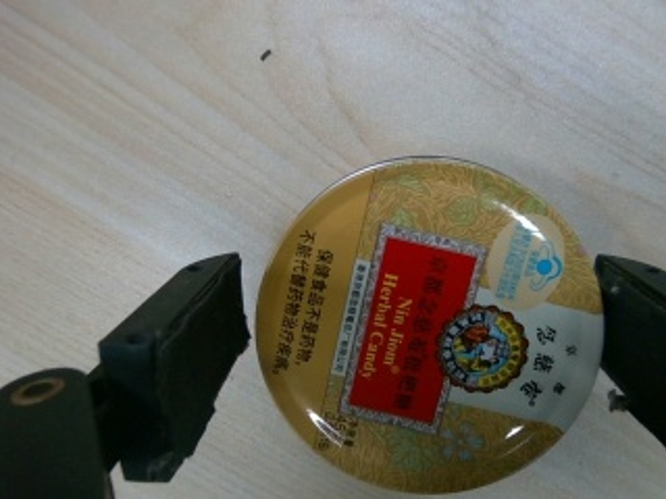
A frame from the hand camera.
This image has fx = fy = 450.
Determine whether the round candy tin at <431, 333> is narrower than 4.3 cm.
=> No.
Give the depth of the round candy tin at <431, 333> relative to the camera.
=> The round candy tin at <431, 333> sits about 9.0 cm away.
